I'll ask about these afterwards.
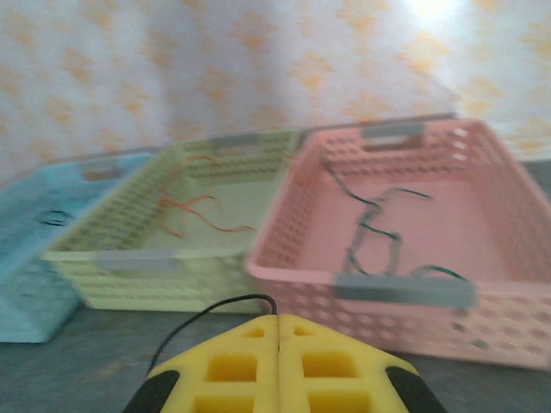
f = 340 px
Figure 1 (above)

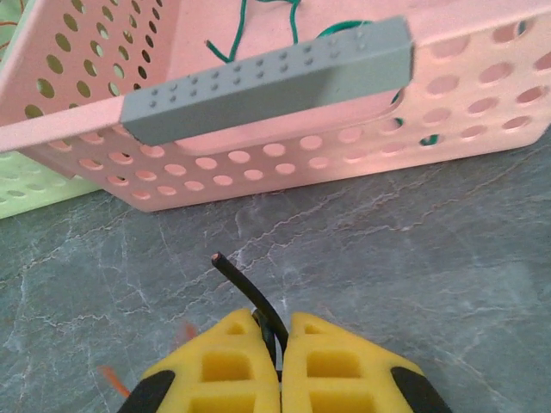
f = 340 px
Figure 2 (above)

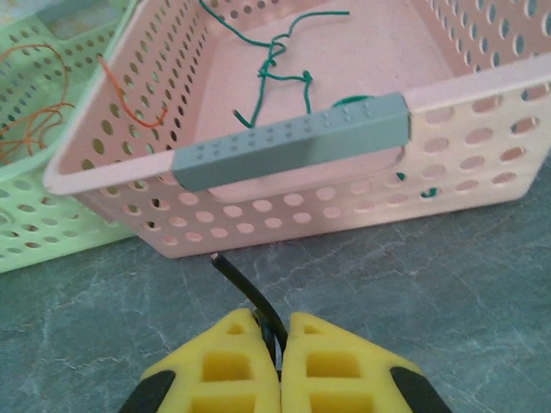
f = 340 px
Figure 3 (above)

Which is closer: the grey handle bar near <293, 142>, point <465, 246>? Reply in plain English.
Measured from the camera, the closer of the grey handle bar near <293, 142> and point <465, 246> is the grey handle bar near <293, 142>.
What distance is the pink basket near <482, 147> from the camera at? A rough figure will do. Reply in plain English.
The pink basket near <482, 147> is at a depth of 5 in.
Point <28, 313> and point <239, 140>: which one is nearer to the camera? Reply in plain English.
Depth-wise, of point <28, 313> and point <239, 140>, the nearer is point <239, 140>.
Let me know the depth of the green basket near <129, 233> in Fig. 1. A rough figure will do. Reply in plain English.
The range from the camera to the green basket near <129, 233> in Fig. 1 is 17 in.
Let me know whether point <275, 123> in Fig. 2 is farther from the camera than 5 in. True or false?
True.
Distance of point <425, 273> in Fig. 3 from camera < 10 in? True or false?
True.
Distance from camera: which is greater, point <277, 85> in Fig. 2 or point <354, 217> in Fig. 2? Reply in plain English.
As for point <277, 85> in Fig. 2 and point <354, 217> in Fig. 2, the farther away is point <354, 217> in Fig. 2.
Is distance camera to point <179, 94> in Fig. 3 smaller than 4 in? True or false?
False.
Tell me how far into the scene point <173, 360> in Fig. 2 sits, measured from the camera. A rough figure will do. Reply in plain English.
Relative to the camera, point <173, 360> in Fig. 2 sits at a depth of 3 in.
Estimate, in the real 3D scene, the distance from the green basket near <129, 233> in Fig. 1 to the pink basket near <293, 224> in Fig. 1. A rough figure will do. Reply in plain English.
The green basket near <129, 233> in Fig. 1 and the pink basket near <293, 224> in Fig. 1 sit about 9 in from each other.
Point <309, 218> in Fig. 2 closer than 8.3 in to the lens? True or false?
True.
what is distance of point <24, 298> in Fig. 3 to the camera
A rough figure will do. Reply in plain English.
The camera sees point <24, 298> in Fig. 3 at a depth of 9 in.
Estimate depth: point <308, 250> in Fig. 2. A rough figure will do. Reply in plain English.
Point <308, 250> in Fig. 2 has a depth from the camera of 6 in.
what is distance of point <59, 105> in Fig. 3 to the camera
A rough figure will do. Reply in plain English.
Point <59, 105> in Fig. 3 lies at roughly 15 in from the camera.
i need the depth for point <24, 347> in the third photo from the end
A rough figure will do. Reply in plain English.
Point <24, 347> in the third photo from the end sits 13 in from the camera.
